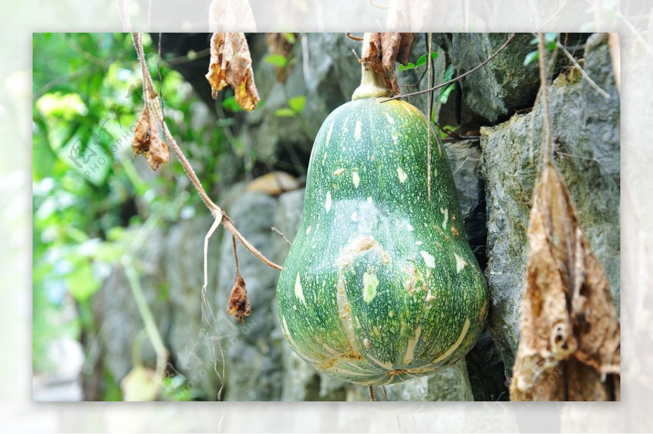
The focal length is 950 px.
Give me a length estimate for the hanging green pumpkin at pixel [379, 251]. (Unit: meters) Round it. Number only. 0.27
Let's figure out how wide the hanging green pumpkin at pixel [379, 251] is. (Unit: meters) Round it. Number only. 0.16
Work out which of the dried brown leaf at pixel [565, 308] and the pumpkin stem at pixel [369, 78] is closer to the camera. dried brown leaf
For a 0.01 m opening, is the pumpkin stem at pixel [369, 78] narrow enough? No
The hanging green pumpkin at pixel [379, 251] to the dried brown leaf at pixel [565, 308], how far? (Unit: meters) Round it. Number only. 0.17
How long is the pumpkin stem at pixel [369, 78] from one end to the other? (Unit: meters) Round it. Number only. 0.06
